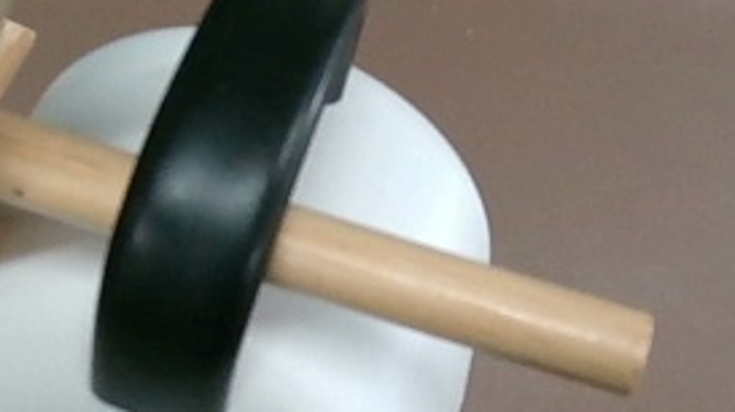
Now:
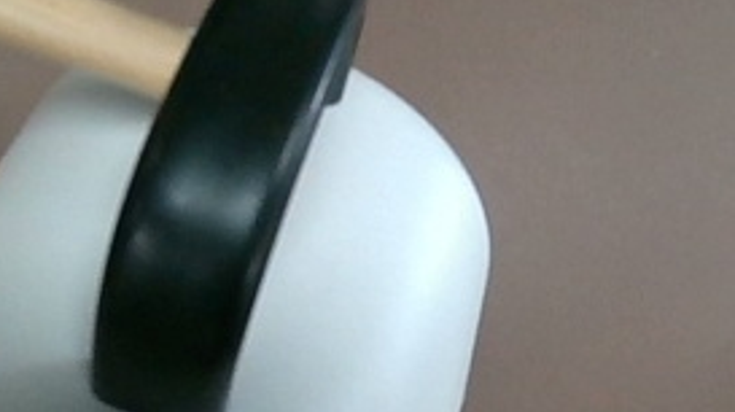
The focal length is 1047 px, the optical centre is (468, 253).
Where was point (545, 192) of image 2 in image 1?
[670, 357]
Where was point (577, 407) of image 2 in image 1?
out of view
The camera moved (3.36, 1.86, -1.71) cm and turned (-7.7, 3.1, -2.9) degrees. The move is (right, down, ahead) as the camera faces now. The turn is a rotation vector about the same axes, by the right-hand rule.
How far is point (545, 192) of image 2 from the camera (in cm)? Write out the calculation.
In image 1: (670, 357)
Lens distortion: small
With the camera's turn undone = (670, 357) rotated by (7.7, -3.1, 2.9) degrees = (609, 224)
Parallax in x = 609 - 545 = 64 px
Pixels from centre = 609 - 468 = 141 px
Depth = (focal length × move right - pixels from centre × move ahead) / parallax = (1047 × 3.36 - 141 × (-1.71)) / 64 = (3517.92 - (-241.11)) / 64 = 3759.03 / 64 = 58.7 cm
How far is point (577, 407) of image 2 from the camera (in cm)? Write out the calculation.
In image 1: out of view, so can't triangulate
Estimated depth ≈ 57.3 cm
